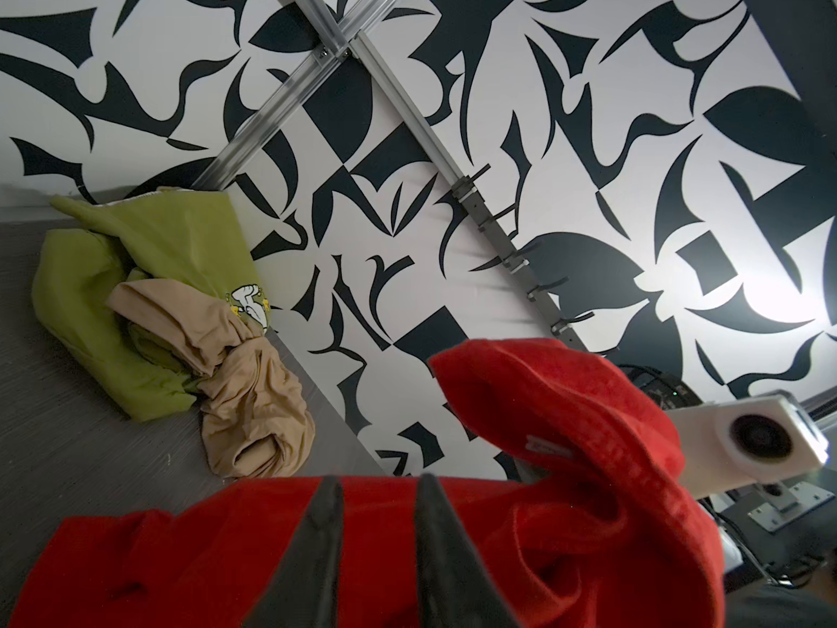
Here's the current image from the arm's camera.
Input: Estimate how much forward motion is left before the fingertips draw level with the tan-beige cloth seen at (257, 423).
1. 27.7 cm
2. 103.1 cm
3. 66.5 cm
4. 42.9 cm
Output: 1
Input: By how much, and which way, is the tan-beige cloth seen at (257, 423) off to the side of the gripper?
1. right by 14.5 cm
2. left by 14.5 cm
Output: 2
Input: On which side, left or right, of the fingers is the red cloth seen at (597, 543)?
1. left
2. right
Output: 2
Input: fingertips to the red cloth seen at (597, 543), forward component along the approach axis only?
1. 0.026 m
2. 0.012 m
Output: 2
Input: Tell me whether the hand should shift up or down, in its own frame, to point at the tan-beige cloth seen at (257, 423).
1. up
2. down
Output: 2
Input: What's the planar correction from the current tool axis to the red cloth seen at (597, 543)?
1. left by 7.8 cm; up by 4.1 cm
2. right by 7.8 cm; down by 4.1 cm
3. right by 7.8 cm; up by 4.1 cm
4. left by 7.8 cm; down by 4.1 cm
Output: 2
